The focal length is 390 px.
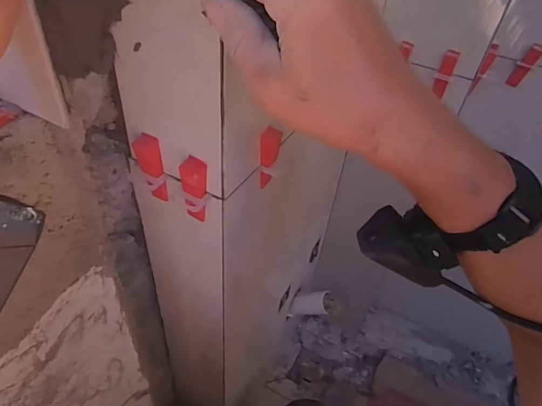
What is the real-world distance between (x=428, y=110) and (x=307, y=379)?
964 millimetres

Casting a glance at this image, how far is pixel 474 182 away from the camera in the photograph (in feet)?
0.69

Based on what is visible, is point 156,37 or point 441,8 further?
point 441,8

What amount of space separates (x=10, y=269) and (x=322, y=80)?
19.1 cm

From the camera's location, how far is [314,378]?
1.02 m

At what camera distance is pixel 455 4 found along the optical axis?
1.796 feet

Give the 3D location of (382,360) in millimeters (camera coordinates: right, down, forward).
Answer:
(302, 428, 1056)

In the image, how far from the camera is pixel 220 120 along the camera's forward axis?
0.31 meters

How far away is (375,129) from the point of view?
192 mm

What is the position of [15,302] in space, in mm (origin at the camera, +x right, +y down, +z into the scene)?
(-227, 88, 347)

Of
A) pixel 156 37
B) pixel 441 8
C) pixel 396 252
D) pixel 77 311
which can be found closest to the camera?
pixel 396 252

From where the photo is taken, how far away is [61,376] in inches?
17.65

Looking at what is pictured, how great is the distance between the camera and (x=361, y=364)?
1061mm

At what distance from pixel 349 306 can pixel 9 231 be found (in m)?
1.06

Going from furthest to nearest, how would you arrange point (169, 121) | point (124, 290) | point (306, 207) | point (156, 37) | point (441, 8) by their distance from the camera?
point (306, 207) > point (441, 8) > point (124, 290) > point (169, 121) > point (156, 37)

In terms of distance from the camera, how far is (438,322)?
112.6 cm

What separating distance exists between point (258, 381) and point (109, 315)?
626 mm

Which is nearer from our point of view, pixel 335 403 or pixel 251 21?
pixel 251 21

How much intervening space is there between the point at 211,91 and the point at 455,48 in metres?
0.45

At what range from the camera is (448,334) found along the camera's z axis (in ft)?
3.63

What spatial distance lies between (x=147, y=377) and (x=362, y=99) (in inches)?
24.81

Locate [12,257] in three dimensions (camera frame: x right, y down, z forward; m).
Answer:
(-0.137, 0.029, 0.207)
